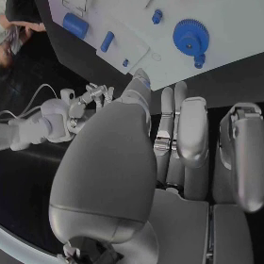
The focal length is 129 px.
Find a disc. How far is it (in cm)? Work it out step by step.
Pixel: (190, 39)
Endpoints: (191, 20), (191, 55)
Size in pixels = 55 - 20 = 35 px
True size ≈ 4.7 cm
Distance from the camera = focal length · true size / size in pixels = 129 · 4.7 / 35 = 17.3 cm
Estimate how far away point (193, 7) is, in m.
0.15
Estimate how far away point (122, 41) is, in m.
0.26
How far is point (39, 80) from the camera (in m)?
1.09
